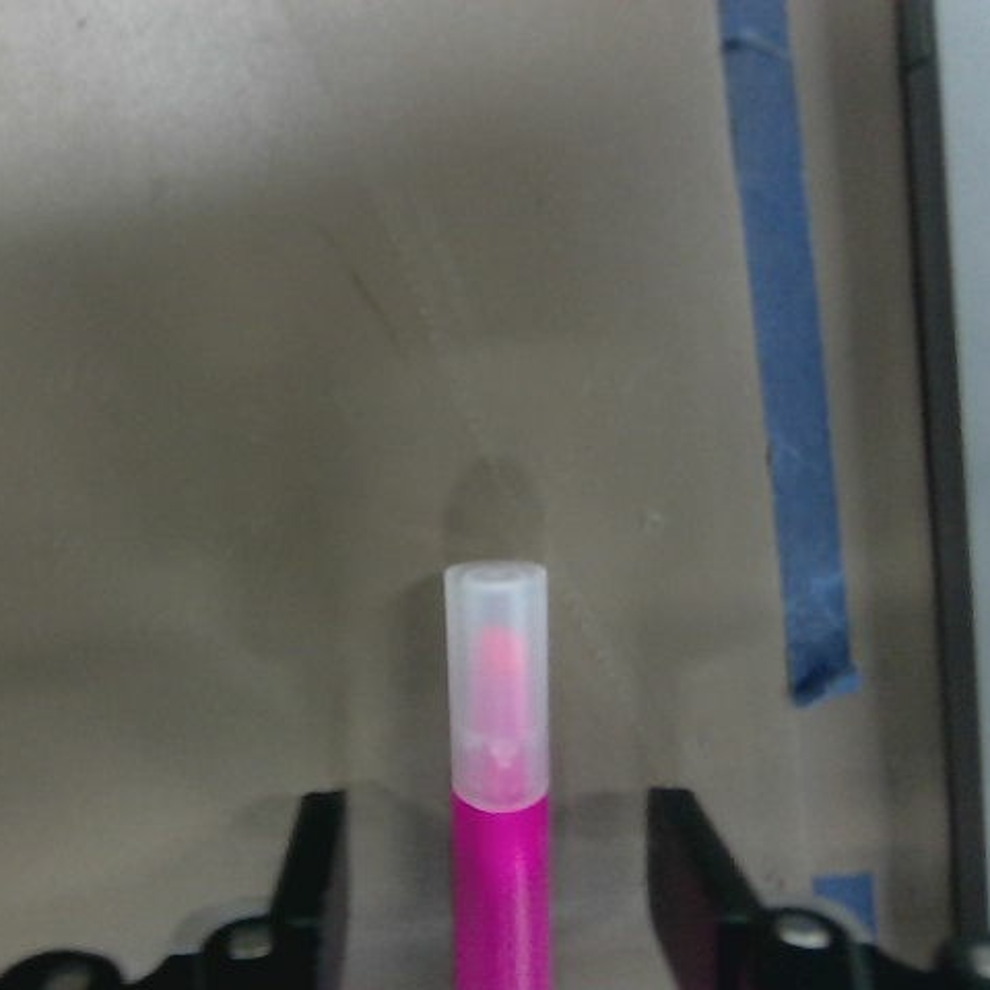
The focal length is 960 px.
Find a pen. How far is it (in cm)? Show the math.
Position in the image: (491, 597)
Edges: (453, 776), (548, 774)
Span in the image = sqrt((548 - 453)^2 + (776 - 774)^2) = 95 px
Actual span ≈ 1.4 cm
Distance = focal length * actual span / span in the image = 960 * 1.4 / 95 = 14.1 cm
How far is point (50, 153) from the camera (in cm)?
14.2
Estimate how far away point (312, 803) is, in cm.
13.4
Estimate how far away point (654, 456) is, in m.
0.148
